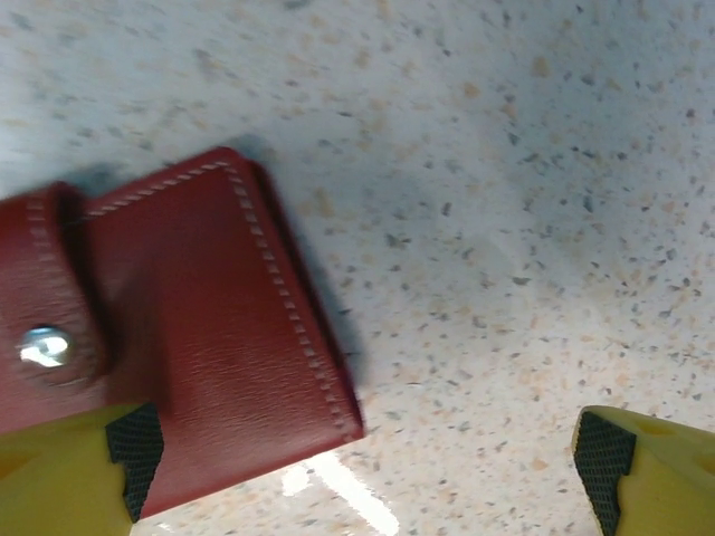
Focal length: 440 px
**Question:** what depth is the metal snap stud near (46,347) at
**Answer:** ~0.093 m

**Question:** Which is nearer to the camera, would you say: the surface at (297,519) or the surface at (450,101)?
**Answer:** the surface at (450,101)

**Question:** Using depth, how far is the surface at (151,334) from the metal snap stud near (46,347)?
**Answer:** ~0.021 m

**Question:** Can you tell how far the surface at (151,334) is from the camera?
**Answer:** ~0.098 m

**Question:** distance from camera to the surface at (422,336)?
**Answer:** ~0.118 m

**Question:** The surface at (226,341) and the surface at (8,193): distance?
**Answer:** ~0.063 m

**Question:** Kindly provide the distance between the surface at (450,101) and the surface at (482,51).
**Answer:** ~0.013 m

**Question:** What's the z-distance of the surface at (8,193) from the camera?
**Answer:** ~0.102 m

